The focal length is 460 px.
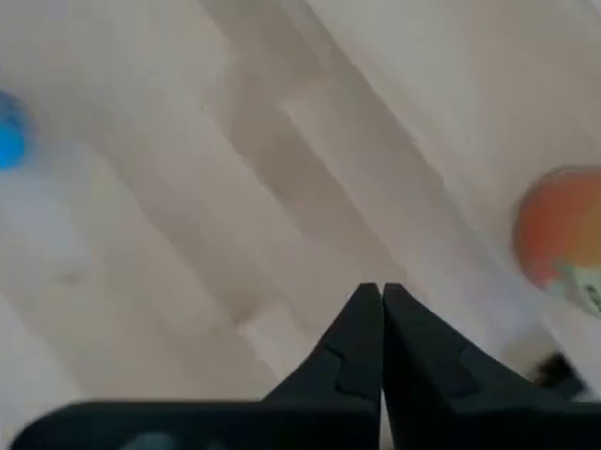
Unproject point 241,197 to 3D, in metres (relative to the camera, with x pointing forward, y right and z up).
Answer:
(0.379, -0.047, 0.022)

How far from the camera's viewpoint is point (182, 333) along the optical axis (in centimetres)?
39.7

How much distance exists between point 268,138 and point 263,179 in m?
0.033

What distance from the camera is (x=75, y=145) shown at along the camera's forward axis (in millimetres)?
389

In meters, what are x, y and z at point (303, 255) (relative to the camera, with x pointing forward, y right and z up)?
(0.378, 0.003, -0.025)

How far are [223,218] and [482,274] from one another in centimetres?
21.6

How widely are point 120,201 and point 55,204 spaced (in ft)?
0.180

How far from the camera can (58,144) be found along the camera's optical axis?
391mm

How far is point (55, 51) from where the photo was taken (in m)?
0.383

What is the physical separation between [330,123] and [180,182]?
0.130 meters

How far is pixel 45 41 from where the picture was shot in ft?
1.255

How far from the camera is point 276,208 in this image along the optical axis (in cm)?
37.6

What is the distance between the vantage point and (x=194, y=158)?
380mm

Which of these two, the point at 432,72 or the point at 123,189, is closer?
the point at 432,72

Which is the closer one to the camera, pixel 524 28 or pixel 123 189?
pixel 524 28

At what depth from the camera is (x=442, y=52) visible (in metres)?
0.211

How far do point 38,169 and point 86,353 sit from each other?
16.0cm

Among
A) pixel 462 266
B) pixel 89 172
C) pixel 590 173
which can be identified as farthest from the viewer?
pixel 89 172

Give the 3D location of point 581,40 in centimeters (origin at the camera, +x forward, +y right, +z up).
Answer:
(20.2, 13.2, 8.7)

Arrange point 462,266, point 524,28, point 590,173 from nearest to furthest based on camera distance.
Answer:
point 590,173, point 524,28, point 462,266

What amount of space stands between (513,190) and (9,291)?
40.7cm

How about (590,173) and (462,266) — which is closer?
(590,173)

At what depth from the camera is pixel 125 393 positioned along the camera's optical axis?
1.341 ft
